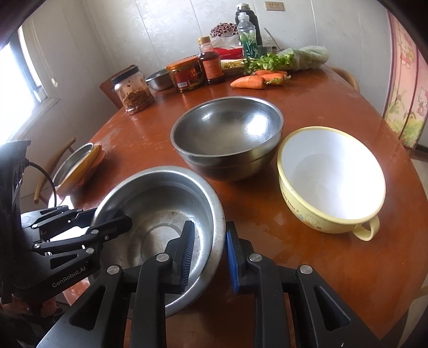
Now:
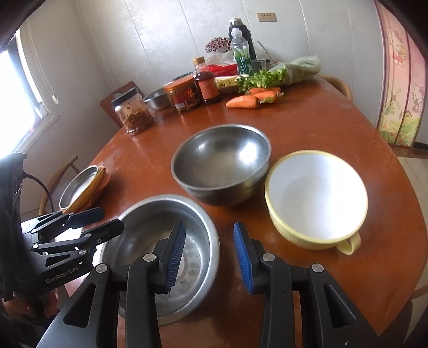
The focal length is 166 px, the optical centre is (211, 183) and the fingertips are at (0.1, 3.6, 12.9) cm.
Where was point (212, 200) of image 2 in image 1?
[216, 171]
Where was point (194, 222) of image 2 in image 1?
[194, 197]
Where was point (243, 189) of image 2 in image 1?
[252, 160]
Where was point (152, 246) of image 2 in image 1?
[146, 226]
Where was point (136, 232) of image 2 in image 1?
[128, 208]
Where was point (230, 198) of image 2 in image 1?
[237, 169]
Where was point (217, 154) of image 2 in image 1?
[222, 125]
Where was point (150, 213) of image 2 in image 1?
[145, 187]
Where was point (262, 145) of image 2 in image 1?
[272, 117]
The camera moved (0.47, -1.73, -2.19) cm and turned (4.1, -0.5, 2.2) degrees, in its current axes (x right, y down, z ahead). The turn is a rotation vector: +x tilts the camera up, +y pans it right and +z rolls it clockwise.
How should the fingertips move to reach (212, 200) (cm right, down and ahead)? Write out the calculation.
Same point in image 1: (216, 171)
Lens distortion: small
Corrected for the turn = (216, 171) rotated by (-4.1, 0.5, -2.2) degrees = (217, 183)
Shift in y = 183 - 200 = -17 px
Pixels from centre = 183 - 183 = 0 px
Depth = (focal length × move down - pixels from centre × move ahead) / shift = (166 × (-1.73) - 0 × (-2.19)) / (-17) = (-287.18 - 0) / (-17) = -287.18 / (-17) = 16.9 cm
Right of the camera = (x - centre x) × depth / focal length = (212 - 211) × 16.9 / 166 = 0.1 cm
Down from the camera = (y - centre y) × depth / focal length = (200 - 183) × 16.9 / 166 = 1.7 cm
Offset = (right, down, depth) - fingertips = (0.1, 1.7, 16.9) - (0.1, 3.6, 12.9) = (0.0, -1.9, 4.0) cm
Between the fingers? no
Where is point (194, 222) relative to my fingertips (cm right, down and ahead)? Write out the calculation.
Same point in image 1: (194, 197)
Lens distortion: too large to triangulate
Depth ≈ 17.3 cm
Right of the camera = (x - centre x) × depth / focal length = (194 - 211) × 17.3 / 166 = -1.8 cm
Down from the camera = (y - centre y) × depth / focal length = (222 - 183) × 17.3 / 166 = 4.1 cm
Offset = (right, down, depth) - fingertips = (-1.8, 4.1, 17.3) - (0.1, 3.6, 12.9) = (-1.9, 0.5, 4.4) cm
Between the fingers? no
